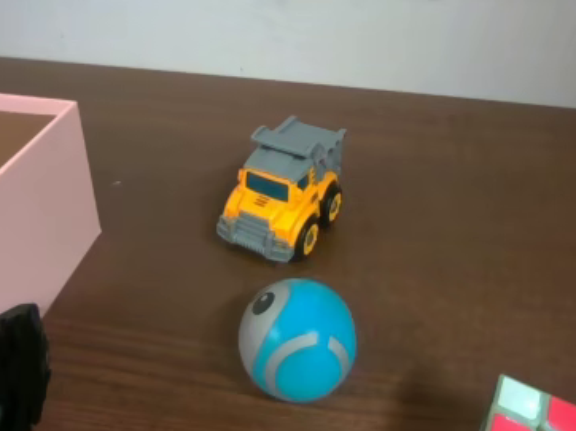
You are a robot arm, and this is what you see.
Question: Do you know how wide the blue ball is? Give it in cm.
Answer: ~5.6 cm

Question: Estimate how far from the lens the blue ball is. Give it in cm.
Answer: ~23.7 cm

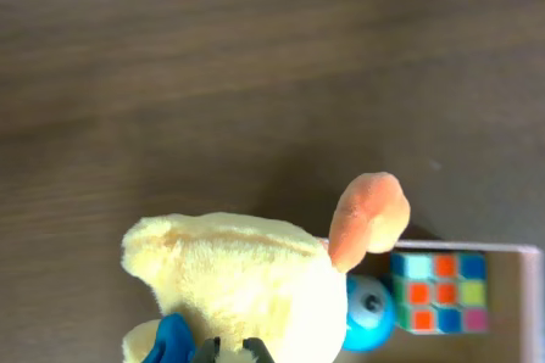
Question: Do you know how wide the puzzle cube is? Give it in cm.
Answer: ~6.2 cm

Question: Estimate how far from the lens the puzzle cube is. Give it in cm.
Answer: ~28.2 cm

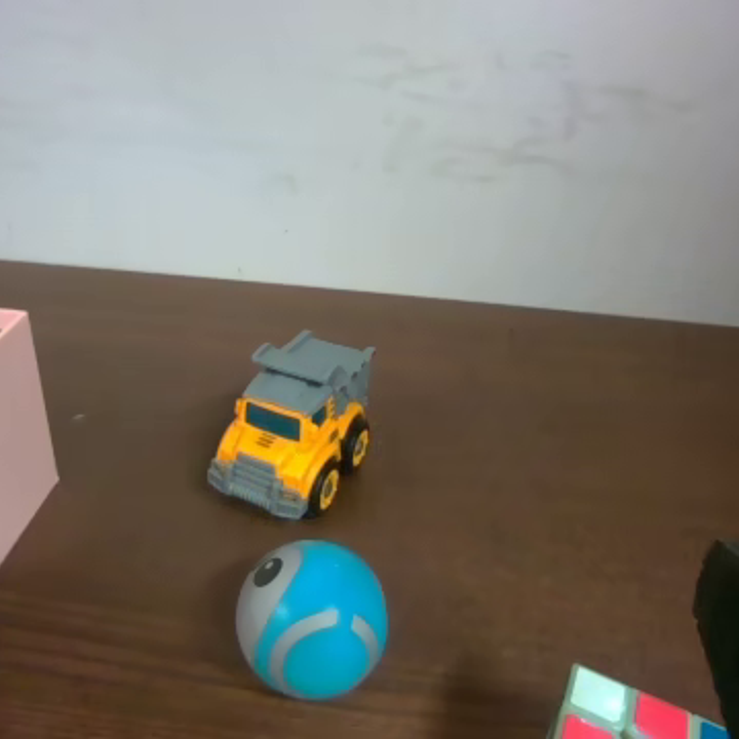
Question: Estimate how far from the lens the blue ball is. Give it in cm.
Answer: ~23.7 cm

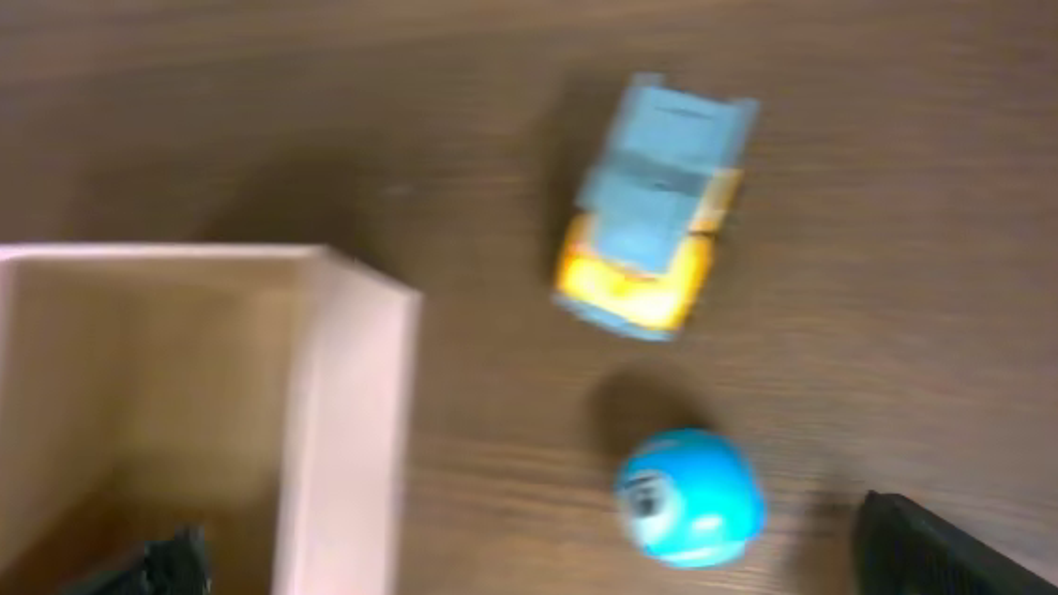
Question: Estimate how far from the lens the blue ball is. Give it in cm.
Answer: ~24.4 cm

